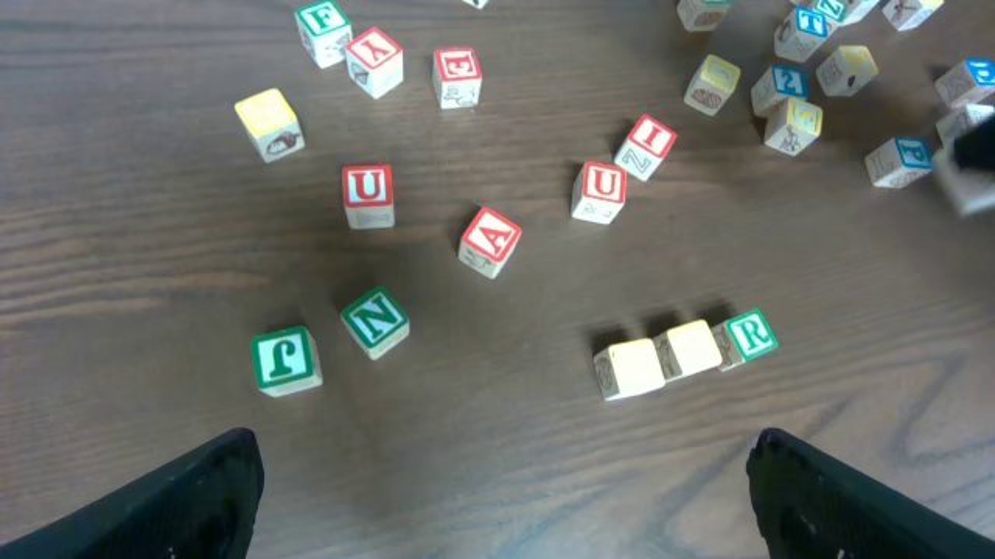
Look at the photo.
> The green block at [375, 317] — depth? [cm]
About 28.9 cm.
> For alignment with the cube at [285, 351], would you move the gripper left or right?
Left.
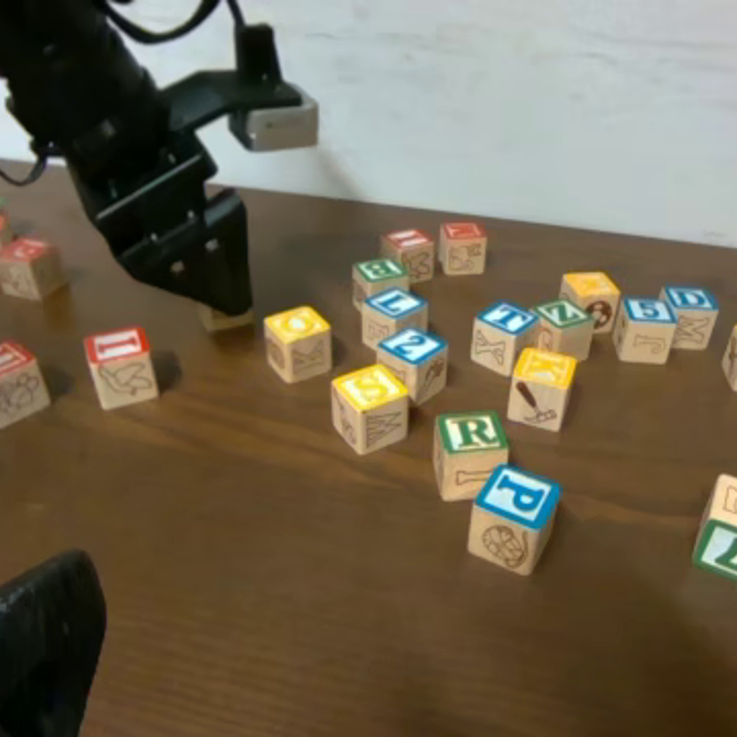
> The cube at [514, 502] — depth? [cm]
About 27.8 cm.
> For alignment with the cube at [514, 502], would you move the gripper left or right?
Right.
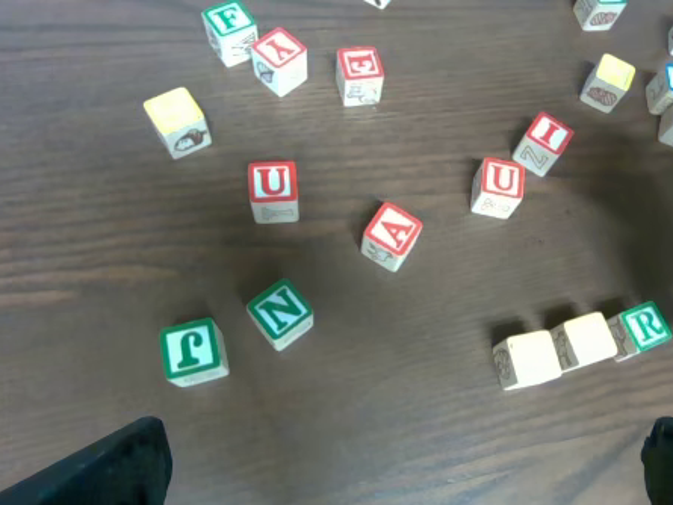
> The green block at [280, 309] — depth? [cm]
About 28.9 cm.
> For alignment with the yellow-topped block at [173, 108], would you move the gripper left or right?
Left.
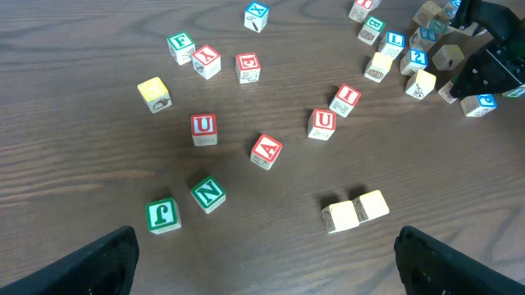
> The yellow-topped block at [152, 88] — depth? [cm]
About 34.5 cm.
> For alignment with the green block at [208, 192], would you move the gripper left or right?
Left.
